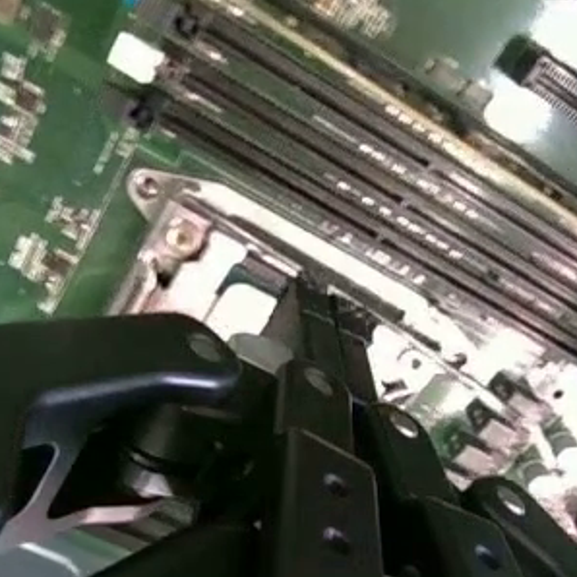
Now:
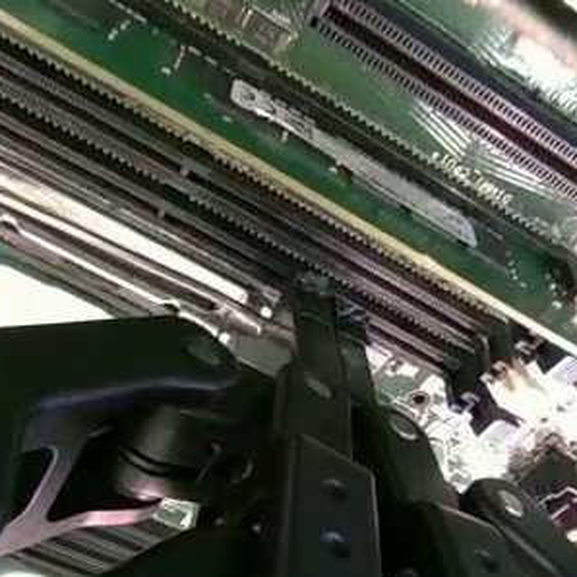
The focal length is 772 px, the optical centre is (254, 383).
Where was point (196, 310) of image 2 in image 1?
[390, 320]
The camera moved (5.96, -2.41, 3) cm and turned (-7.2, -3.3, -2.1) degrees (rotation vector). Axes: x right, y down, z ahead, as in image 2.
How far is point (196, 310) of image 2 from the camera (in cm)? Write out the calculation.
Same point in image 1: (390, 320)
Lens distortion: small
Without the rotation = (390, 320) rotated by (7.2, 3.3, 2.1) degrees = (443, 225)
Shift in x = 443 - 196 = 247 px
Pixels from centre = 443 - 254 = 189 px
Depth = (focal length * move right - pixels from centre * move ahead) / shift = (772 * 5.96 - 189 * 3) / 247 = (4601.12 - 567) / 247 = 4034.12 / 247 = 16.3 cm
